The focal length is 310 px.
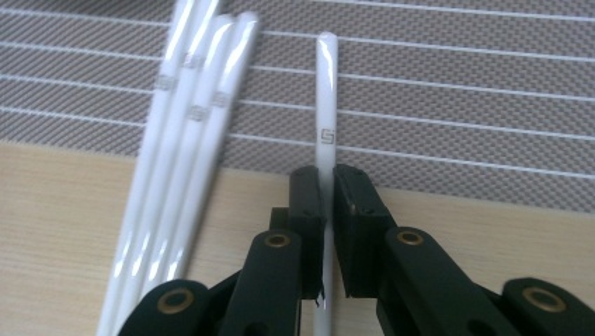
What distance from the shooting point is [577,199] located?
0.339 feet

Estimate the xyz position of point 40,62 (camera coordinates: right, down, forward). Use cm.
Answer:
(-10.2, -4.2, 12.0)

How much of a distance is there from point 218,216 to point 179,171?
0.022 m

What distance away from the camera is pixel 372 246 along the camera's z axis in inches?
2.88

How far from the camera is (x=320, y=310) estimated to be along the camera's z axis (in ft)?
0.343

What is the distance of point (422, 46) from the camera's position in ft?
0.344

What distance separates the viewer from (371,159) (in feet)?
0.359

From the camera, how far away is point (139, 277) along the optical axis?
11.7 centimetres

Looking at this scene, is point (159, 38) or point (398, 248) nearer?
point (398, 248)

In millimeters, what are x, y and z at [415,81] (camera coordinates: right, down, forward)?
(41, -30, 106)

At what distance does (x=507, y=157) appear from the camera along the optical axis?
10.5 cm

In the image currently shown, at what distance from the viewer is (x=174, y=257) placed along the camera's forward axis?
0.115 metres

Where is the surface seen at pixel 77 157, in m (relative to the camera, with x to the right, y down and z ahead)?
(-0.088, -0.004, 0.121)

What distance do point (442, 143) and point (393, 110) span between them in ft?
0.067

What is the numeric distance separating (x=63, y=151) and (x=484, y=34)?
6.43 inches

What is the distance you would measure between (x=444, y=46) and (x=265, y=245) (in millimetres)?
90

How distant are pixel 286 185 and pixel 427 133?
0.053 metres

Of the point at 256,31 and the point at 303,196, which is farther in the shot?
the point at 256,31

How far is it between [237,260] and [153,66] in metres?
0.081

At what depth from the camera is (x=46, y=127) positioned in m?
0.122

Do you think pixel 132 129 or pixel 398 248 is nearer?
pixel 398 248
